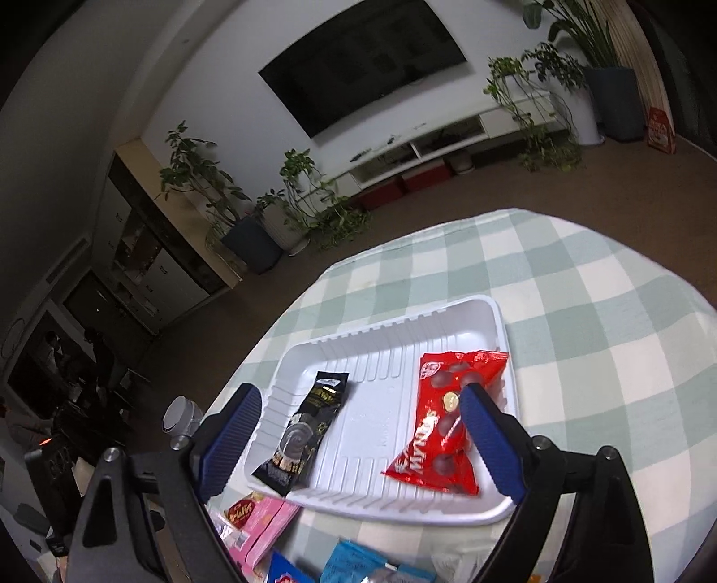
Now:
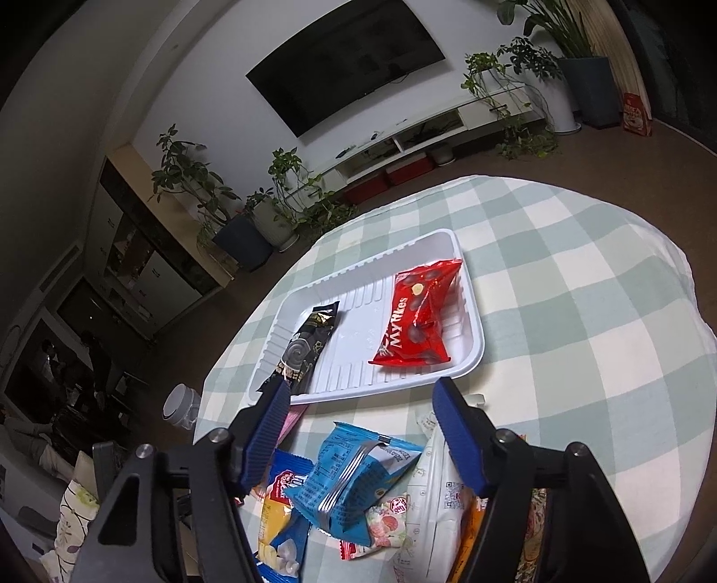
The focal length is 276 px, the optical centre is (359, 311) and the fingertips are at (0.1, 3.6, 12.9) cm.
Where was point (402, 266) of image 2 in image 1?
[427, 334]
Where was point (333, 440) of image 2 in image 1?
[337, 563]
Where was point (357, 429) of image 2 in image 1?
[363, 549]
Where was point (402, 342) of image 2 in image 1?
[424, 468]
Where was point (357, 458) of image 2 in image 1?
out of view
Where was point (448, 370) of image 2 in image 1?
[474, 515]
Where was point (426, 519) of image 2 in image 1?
out of view
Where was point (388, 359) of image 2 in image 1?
[405, 476]
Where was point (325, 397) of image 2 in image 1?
[327, 507]
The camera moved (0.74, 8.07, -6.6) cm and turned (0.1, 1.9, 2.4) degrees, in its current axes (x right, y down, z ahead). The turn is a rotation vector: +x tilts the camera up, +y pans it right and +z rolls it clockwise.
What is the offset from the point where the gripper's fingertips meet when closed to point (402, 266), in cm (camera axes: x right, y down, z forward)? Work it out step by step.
Same point in image 1: (427, 334)
Lens distortion: small
Corrected for the turn = (427, 334) rotated by (-0.1, -1.9, -2.4) degrees = (418, 332)
Disparity in y = 332 - 266 = 66 px
Pixels from centre = 332 - 311 = 21 px
Depth = (focal length · move down - pixels from centre · move ahead) / disparity = (276 · 8.07 - 21 · (-6.6)) / 66 = (2227.32 - (-138.6)) / 66 = 2365.92 / 66 = 35.8 cm
Right of the camera ≈ 5.7 cm
Down from the camera ≈ -6.0 cm
From the fingertips = (right, down, depth) - fingertips = (5.7, -6.0, 35.8) - (0.1, 3.6, 12.9) = (5.6, -9.6, 22.9) cm
Would the fingertips close on that exact spot? no
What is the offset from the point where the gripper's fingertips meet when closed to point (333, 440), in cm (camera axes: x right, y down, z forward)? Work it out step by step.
Same point in image 1: (337, 563)
Lens distortion: too large to triangulate
Depth by eye ≈ 20.1 cm
Right of the camera ≈ -2.0 cm
Down from the camera ≈ 10.2 cm
From the fingertips = (right, down, depth) - fingertips = (-2.0, 10.2, 20.1) - (0.1, 3.6, 12.9) = (-2.1, 6.6, 7.2) cm
Would the fingertips close on that exact spot? no
